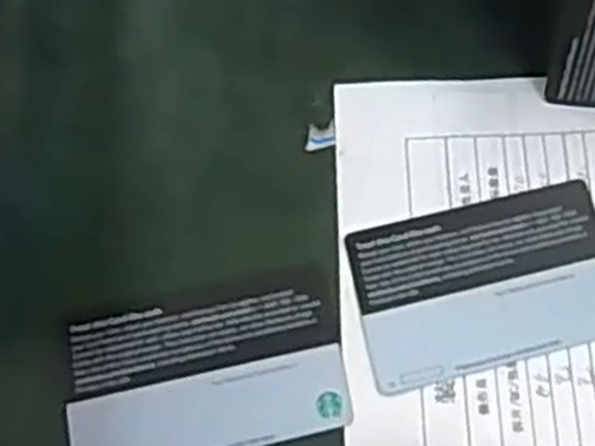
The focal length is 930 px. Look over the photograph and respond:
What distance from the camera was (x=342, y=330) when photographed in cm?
30.3

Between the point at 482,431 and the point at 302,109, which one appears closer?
the point at 482,431

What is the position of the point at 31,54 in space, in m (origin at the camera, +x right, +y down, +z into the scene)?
(-0.094, -0.061, 0.344)

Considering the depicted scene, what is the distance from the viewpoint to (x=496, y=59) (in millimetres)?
323

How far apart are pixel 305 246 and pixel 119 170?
68 mm

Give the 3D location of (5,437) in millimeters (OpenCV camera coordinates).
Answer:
(-87, 64, 304)

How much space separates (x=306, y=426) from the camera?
29.7 centimetres

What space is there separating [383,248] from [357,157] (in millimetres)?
33

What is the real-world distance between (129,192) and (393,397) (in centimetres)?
11.0

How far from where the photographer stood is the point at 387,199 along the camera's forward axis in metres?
0.31

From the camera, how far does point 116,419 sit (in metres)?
0.30

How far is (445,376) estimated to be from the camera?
29.7cm

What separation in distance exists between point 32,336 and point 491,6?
0.19 m

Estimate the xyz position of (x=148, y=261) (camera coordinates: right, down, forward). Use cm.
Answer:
(-4.7, 1.2, 31.3)

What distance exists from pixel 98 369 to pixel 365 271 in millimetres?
88

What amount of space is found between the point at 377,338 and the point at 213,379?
0.173ft

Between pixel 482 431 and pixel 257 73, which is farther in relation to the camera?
pixel 257 73

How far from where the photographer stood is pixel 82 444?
300 millimetres

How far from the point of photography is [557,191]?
31.0 cm

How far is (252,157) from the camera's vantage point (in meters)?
0.32
